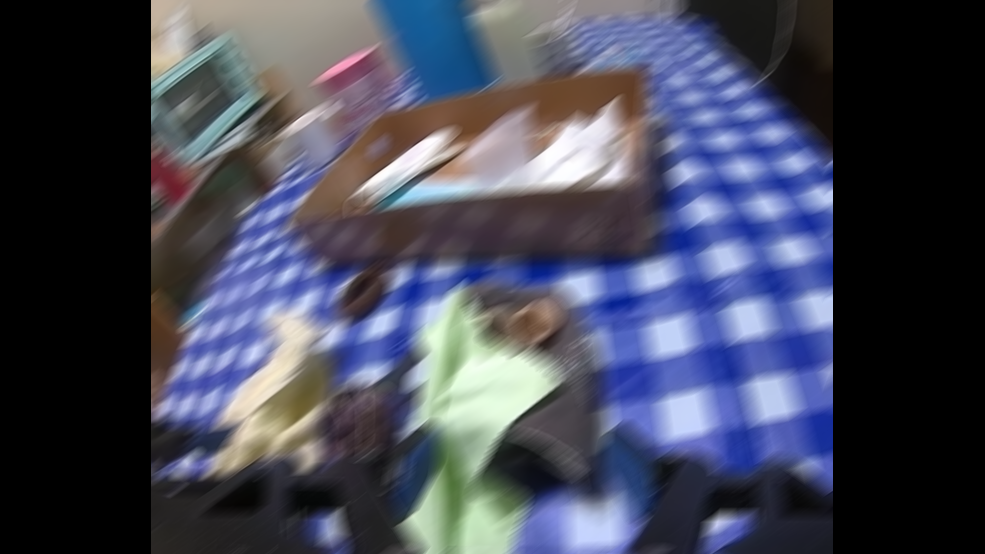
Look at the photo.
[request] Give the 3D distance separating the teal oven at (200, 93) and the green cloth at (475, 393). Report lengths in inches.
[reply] Roughly 56.1 inches.
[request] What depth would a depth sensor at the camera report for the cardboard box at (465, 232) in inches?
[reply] Looks like 13.6 inches.
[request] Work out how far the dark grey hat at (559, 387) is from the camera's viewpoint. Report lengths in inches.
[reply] 8.0 inches, roughly.
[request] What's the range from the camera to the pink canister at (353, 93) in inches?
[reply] It's 23.6 inches away.
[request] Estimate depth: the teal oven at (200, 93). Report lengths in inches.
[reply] 42.3 inches or so.
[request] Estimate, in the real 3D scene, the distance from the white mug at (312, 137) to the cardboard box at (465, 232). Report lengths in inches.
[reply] About 17.6 inches, straight-line.
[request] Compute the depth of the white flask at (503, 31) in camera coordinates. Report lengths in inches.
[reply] The depth is 19.7 inches.
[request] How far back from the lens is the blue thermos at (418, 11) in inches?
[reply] It's roughly 19.6 inches from the lens.
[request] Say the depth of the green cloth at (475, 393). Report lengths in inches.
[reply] Maybe 8.4 inches.
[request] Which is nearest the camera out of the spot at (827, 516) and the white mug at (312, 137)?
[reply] The spot at (827, 516), it seems.
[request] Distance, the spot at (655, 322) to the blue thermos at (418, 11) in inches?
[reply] I get 19.4 inches.
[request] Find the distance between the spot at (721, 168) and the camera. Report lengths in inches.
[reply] Maybe 13.7 inches.
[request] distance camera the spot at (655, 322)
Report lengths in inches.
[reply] Roughly 10.5 inches from the viewpoint.
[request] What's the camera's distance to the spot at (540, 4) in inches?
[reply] The camera is 43.5 inches from the spot at (540, 4).
